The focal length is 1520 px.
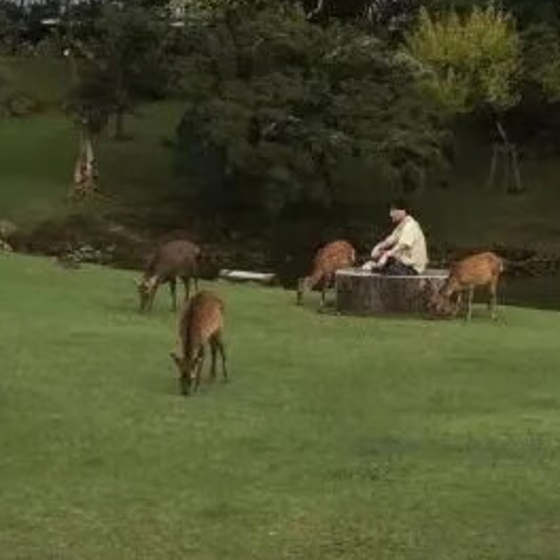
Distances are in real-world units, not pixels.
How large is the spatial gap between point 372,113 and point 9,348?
17.9 m

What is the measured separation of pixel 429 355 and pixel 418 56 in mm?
21512

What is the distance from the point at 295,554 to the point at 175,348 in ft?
21.4

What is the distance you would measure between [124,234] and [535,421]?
20.5 meters

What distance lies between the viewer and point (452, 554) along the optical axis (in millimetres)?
7784

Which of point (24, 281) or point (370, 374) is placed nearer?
point (370, 374)

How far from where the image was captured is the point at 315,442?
1027 centimetres

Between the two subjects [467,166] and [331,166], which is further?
[467,166]

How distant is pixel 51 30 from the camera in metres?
40.2

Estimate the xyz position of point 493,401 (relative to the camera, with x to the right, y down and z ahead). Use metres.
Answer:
(1.66, 0.95, 11.86)

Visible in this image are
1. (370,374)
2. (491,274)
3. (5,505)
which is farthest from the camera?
(491,274)

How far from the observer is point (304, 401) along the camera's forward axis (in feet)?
38.5

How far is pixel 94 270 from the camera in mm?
21755

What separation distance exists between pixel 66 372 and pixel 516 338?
521cm

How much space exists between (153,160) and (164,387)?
2391 cm

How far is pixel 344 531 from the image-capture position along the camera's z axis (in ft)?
26.6

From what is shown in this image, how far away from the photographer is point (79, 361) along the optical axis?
43.2 feet

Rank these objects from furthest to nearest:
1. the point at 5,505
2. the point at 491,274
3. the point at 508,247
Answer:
the point at 508,247
the point at 491,274
the point at 5,505

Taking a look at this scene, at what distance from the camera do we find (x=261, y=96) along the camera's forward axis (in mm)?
30200

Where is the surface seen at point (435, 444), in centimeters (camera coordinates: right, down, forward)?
(105, 111, 1025)

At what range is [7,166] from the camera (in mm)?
34103

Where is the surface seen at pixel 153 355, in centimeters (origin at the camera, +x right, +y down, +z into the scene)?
(-114, 68, 1368)

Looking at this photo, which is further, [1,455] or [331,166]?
[331,166]
